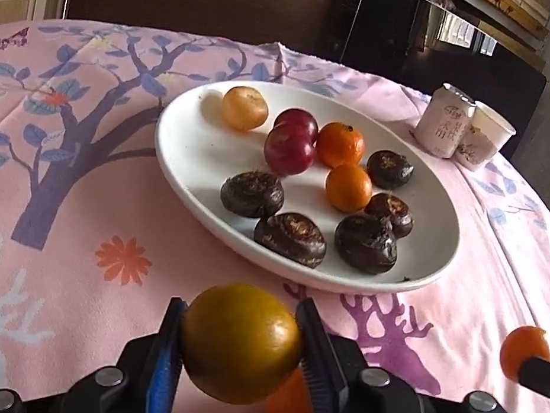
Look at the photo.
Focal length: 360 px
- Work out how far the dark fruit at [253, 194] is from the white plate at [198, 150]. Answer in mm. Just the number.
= 84
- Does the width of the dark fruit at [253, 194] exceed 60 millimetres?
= Nope
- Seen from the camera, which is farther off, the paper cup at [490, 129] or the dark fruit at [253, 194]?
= paper cup
